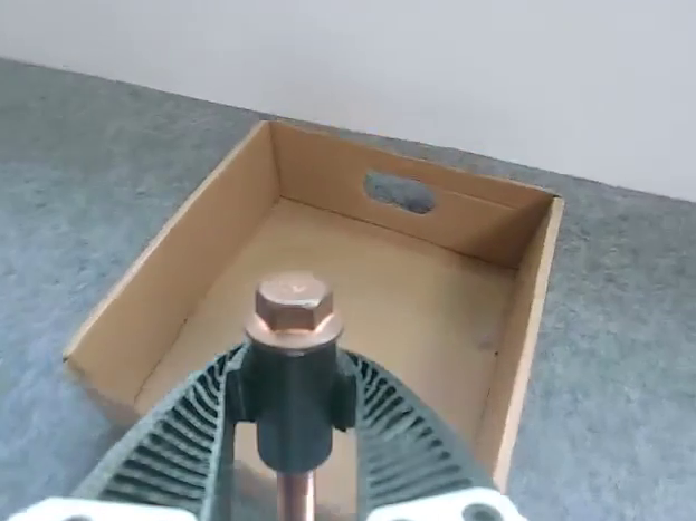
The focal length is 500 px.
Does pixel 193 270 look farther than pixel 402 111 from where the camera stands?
No

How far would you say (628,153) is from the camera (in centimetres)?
36.4

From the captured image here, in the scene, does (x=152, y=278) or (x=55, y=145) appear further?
(x=55, y=145)

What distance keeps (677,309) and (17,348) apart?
0.402m

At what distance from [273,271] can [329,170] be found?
0.078 m

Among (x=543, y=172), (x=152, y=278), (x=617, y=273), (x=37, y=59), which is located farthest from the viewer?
(x=37, y=59)

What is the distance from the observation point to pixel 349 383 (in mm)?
112

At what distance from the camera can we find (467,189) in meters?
0.310

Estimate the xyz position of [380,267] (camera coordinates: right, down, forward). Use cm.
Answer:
(2.2, 0.5, 33.8)

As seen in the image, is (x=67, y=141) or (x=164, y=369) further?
(x=67, y=141)

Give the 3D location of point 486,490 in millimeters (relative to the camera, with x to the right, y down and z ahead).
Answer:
(22, 36, 79)

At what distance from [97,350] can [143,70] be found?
0.316 metres

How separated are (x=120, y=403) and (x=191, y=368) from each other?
2.02 inches

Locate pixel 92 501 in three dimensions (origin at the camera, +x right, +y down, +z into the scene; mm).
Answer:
(-37, 35, 74)

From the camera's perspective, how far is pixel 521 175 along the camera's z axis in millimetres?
395

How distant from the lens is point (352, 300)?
31.9 centimetres

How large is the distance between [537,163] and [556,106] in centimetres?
5.3

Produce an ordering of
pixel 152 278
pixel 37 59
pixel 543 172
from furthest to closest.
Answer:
pixel 37 59, pixel 543 172, pixel 152 278

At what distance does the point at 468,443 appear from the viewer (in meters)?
0.262

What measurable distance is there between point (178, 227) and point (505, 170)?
0.841 ft

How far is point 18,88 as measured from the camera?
477 millimetres

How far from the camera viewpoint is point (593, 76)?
12.98 inches

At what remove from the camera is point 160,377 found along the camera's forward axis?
0.933 feet
